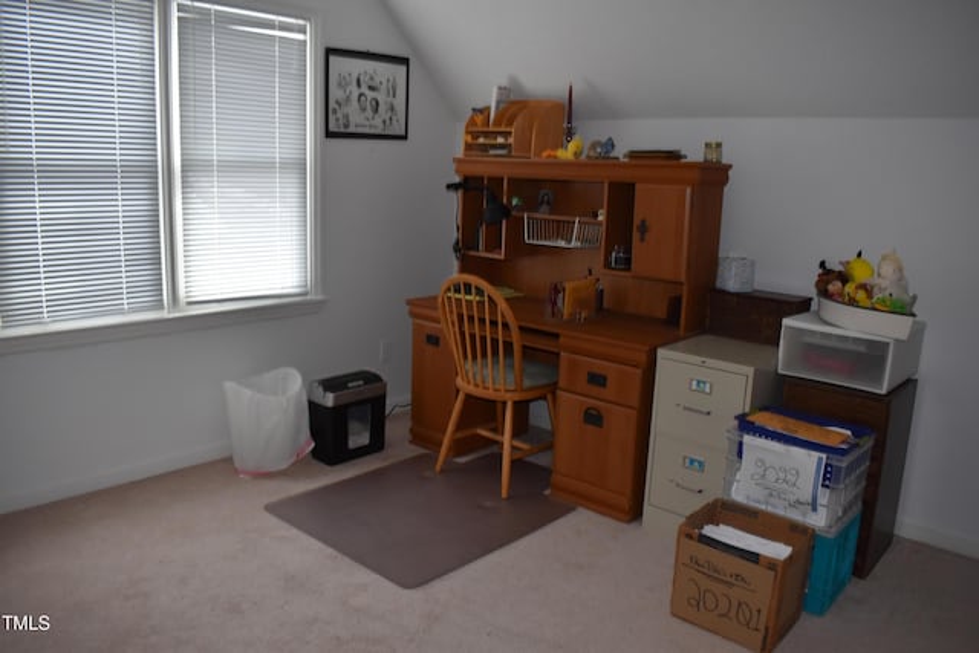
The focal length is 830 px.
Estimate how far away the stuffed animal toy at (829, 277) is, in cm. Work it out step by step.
Edges: (826, 260), (818, 296)
Real size ≈ 12.9 cm
Apparent size = √((826 − 818)² + (296 − 260)²) = 37 px
Distance = focal length × real size / apparent size = 830 × 12.9 / 37 = 289.4 cm
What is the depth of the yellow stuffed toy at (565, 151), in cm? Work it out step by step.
Edges: (542, 158), (581, 138)
Real size ≈ 19.1 cm
Apparent size = √((581 − 542)² + (158 − 138)²) = 44 px
Distance = focal length × real size / apparent size = 830 × 19.1 / 44 = 360.3 cm
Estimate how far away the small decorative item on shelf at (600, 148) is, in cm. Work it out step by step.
Edges: (586, 147), (616, 147)
Real size ≈ 12.9 cm
Apparent size = 616 − 586 = 30 px
Distance = focal length × real size / apparent size = 830 × 12.9 / 30 = 356.9 cm
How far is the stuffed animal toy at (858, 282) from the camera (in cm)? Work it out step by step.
Edges: (858, 250), (860, 306)
Real size ≈ 19.5 cm
Apparent size = √((860 − 858)² + (306 − 250)²) = 56 px
Distance = focal length × real size / apparent size = 830 × 19.5 / 56 = 289.0 cm
